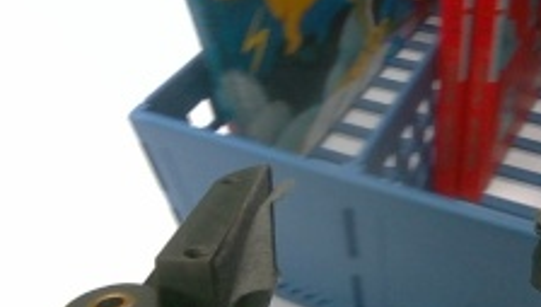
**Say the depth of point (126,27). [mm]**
431 mm

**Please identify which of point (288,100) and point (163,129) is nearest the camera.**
Point (163,129)

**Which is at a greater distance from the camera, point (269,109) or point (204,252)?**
Point (269,109)

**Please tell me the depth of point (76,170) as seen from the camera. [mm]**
316 mm

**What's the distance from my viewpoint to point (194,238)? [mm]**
77 mm

